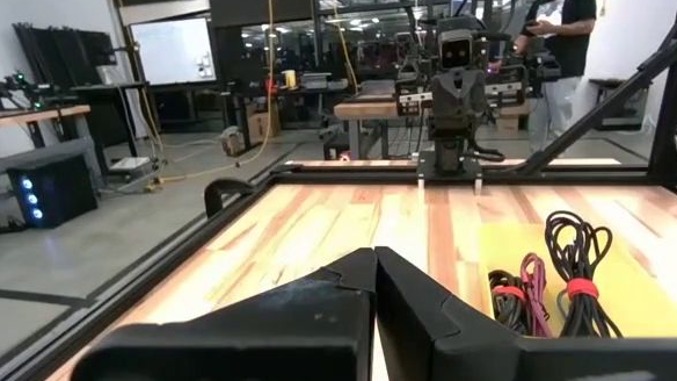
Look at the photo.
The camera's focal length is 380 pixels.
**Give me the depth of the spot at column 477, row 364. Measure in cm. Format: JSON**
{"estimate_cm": 4}

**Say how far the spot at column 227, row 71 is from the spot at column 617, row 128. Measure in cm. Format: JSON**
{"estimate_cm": 426}

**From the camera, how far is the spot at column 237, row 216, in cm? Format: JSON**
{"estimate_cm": 67}

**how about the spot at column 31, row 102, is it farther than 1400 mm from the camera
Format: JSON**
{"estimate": true}

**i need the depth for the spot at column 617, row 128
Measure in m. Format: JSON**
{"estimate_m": 3.70}

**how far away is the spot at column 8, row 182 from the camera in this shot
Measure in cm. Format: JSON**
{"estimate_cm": 304}

